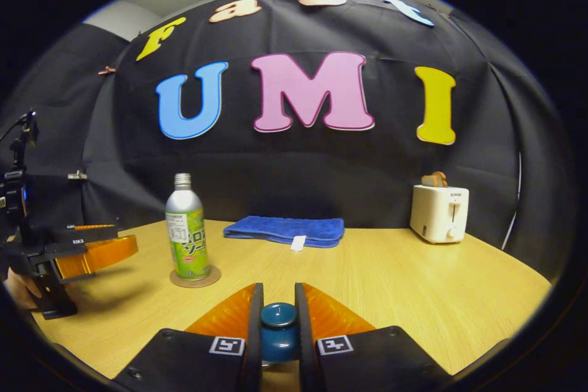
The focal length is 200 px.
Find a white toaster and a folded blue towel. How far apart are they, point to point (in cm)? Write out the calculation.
White toaster: at (439, 212), depth ≈ 38.9 cm
Folded blue towel: at (286, 230), depth ≈ 60.7 cm
Gap across the image ≈ 39.7 cm
Depth gap = 60.7 - 38.9 = 21.8 cm
Total distance = √(gap across the image² + depth gap²) = √(39.7² + 21.8²) = 45.3 cm
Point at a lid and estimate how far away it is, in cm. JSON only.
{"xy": [278, 321], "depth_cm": 9.0}
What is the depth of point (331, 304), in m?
0.104
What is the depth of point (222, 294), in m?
0.270
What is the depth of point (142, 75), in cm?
50.6
